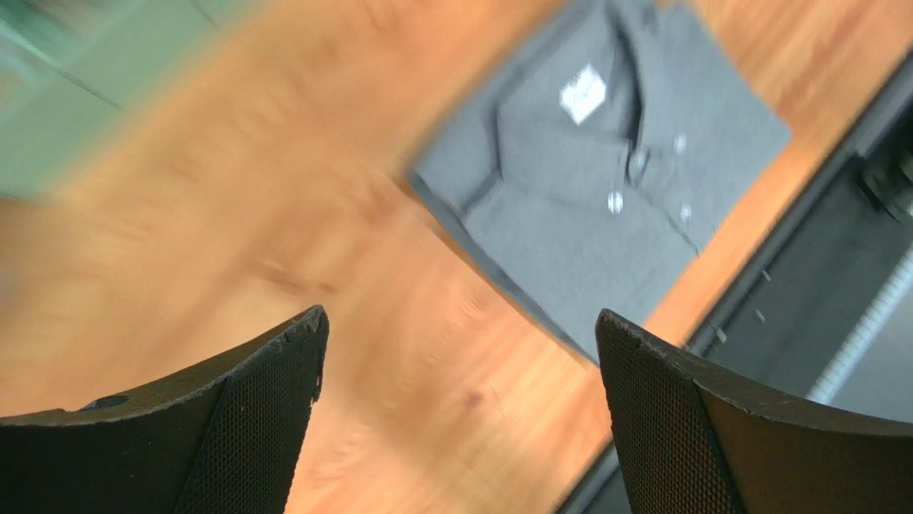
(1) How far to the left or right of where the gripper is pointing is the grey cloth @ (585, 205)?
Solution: Best guess: 9.2 cm right.
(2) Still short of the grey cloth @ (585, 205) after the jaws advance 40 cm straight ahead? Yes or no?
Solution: No.
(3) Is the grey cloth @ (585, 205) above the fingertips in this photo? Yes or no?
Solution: Yes.
